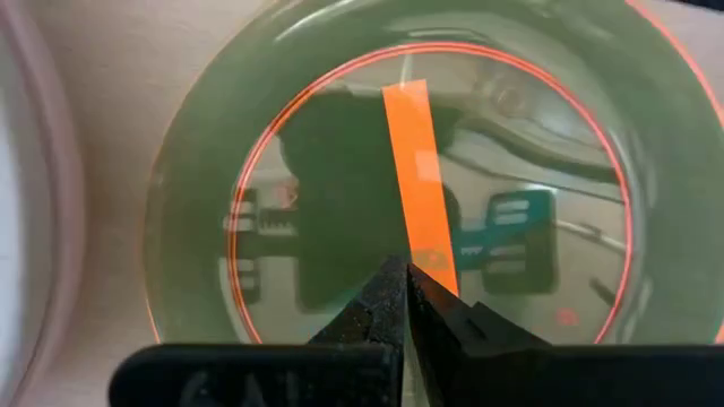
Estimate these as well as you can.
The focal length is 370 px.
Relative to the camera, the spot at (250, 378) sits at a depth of 0.04 m.
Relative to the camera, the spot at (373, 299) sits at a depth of 0.08 m.
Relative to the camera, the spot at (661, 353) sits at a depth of 0.04 m.
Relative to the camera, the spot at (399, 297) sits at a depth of 0.08 m.
